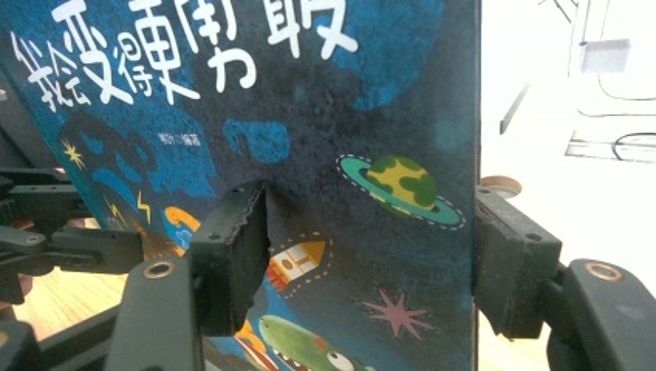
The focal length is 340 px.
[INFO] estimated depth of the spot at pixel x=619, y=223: 0.298 metres
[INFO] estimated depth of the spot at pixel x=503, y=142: 1.666 metres
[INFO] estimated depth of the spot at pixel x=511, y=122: 1.837 metres
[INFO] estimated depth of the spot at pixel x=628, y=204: 0.314 metres
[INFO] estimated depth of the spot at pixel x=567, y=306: 0.065 metres
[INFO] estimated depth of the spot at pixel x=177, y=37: 0.103 metres
